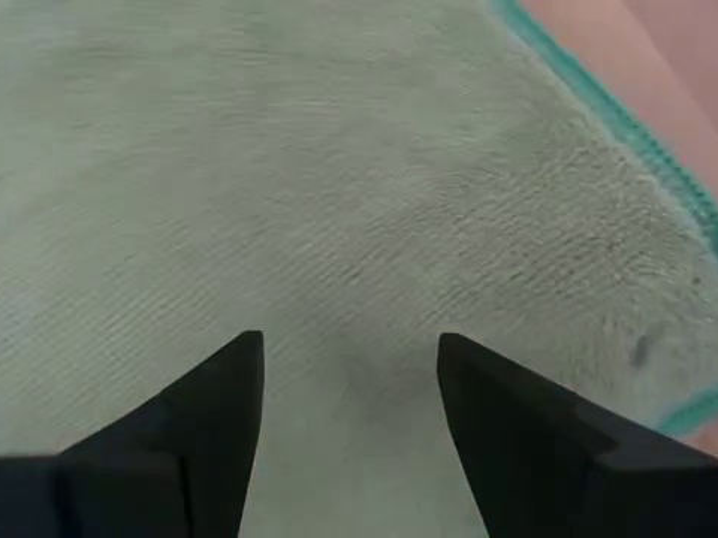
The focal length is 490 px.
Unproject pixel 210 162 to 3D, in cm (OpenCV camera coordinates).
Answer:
(-3.9, -2.8, 12.6)

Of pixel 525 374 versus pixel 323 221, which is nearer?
pixel 525 374

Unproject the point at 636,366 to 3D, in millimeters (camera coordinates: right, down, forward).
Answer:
(72, 26, 134)

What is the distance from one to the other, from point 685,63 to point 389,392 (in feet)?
0.38

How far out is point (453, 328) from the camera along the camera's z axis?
13.1 centimetres

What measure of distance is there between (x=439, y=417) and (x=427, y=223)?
0.05 metres

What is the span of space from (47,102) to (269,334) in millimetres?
86

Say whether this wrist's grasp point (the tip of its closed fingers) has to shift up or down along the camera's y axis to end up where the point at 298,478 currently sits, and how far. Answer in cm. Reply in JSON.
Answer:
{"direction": "down", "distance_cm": 3.8}

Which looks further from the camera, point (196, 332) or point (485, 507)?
point (196, 332)

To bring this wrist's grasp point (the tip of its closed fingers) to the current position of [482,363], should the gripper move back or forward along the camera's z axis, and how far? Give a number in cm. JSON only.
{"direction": "back", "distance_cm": 2.0}

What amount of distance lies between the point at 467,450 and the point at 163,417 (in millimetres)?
58

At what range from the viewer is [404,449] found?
5.12 inches

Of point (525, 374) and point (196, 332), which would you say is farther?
point (196, 332)

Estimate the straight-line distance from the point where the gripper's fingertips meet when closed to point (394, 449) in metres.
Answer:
0.04

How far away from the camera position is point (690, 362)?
0.441 feet

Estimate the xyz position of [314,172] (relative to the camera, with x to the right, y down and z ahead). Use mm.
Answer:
(-12, -25, 128)

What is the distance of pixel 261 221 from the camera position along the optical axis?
0.13 metres

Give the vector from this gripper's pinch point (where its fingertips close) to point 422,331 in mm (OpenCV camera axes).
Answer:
(16, -2, 20)

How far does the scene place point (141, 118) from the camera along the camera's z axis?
124 millimetres

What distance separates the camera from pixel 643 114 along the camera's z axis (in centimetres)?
13.3

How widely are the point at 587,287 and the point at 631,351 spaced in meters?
0.02

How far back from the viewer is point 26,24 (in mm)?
122

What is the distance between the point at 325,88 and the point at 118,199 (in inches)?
2.45

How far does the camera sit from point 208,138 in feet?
0.41

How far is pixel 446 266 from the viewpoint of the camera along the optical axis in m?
0.13
